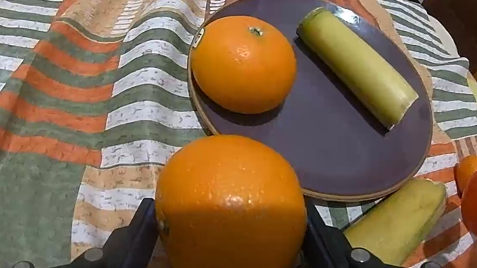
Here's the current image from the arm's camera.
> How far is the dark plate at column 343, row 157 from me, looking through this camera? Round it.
16 cm
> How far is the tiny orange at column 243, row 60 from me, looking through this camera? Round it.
13 cm
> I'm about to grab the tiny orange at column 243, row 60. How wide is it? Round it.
6 cm
